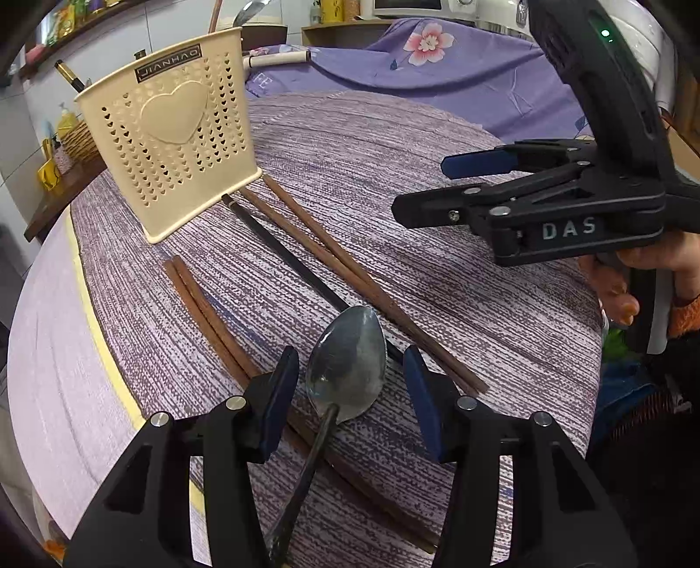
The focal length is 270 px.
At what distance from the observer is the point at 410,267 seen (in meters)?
0.170

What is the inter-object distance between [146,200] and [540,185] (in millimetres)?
256

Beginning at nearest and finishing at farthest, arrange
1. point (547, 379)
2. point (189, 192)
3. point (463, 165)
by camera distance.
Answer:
point (547, 379) < point (463, 165) < point (189, 192)

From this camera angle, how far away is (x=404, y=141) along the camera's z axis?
28.7cm

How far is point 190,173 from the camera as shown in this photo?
18.7 cm

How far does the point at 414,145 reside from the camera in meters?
0.281

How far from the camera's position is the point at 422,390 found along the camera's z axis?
8.4 centimetres

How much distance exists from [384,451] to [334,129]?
0.351m

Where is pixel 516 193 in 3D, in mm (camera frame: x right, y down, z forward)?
(62, -33, 83)

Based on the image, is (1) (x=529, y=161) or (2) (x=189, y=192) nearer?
(1) (x=529, y=161)

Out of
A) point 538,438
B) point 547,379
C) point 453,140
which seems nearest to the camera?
point 538,438

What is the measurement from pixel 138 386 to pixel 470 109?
0.778 m

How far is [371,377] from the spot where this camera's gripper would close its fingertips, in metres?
0.020

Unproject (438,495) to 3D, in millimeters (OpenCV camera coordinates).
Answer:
(40, 97, 89)

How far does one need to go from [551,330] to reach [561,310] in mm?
21

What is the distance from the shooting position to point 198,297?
0.155 metres

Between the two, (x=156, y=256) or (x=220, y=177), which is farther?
(x=220, y=177)

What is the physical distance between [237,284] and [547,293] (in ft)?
0.694

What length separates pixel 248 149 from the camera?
218 millimetres

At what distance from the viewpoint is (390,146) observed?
0.279 meters

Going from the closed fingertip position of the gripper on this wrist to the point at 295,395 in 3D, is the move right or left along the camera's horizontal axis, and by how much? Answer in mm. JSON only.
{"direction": "left", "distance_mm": 27}

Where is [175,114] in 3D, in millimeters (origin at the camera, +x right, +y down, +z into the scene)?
(-132, -127, 142)

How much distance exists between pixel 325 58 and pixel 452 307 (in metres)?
0.835

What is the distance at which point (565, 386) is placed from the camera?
11.2cm

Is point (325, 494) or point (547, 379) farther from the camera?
point (547, 379)

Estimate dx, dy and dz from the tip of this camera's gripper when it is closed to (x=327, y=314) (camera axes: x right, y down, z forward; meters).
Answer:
(-0.012, -0.017, 0.019)

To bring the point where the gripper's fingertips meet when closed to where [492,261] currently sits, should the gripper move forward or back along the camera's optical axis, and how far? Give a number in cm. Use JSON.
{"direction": "forward", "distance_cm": 4.0}
